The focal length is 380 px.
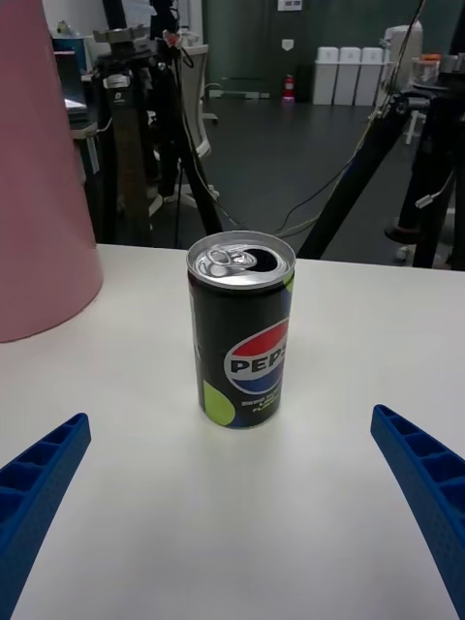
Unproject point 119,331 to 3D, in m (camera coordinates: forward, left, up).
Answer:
(0.297, 0.085, -0.015)

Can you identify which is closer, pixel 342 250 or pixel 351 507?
pixel 351 507

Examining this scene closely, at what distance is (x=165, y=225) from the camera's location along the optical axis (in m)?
2.357

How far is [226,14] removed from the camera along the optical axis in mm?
5547

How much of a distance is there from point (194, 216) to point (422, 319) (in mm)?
2297

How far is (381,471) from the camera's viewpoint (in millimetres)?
202

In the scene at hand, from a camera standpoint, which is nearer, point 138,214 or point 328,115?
point 138,214

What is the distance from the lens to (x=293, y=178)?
3180 mm

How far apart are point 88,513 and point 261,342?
4.72 inches

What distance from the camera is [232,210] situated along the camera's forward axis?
2653mm

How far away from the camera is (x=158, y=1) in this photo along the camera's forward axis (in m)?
0.687

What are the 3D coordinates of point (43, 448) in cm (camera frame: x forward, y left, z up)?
(12.4, 6.1, -4.4)

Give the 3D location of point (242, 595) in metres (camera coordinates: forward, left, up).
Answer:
(0.158, -0.006, -0.119)

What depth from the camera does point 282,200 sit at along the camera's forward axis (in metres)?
2.814

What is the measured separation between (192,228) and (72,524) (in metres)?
2.245

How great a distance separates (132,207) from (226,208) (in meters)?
2.072

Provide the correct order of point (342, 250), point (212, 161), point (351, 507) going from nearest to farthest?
point (351, 507) < point (342, 250) < point (212, 161)

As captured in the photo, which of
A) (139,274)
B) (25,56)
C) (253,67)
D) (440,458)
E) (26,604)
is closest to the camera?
(440,458)

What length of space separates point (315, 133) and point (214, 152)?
4.651 feet

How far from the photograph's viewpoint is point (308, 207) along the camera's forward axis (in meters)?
2.696

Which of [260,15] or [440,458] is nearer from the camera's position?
[440,458]

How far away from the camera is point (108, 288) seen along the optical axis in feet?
1.129
